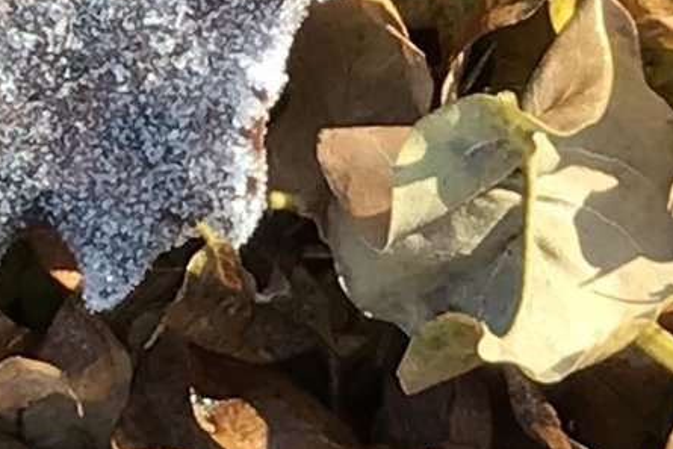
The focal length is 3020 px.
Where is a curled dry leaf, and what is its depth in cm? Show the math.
Location: (531, 213)
Opposite edges: (401, 366), (658, 99)
Apparent span = sqrt((658 - 401)^2 + (366 - 99)^2) = 371 px
Physical span: about 3.0 cm
Distance from the camera = focal length * physical span / apparent span = 3020 * 3.0 / 371 = 24.4 cm
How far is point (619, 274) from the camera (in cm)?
24.5
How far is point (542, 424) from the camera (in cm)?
24.9
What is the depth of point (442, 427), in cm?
25.4
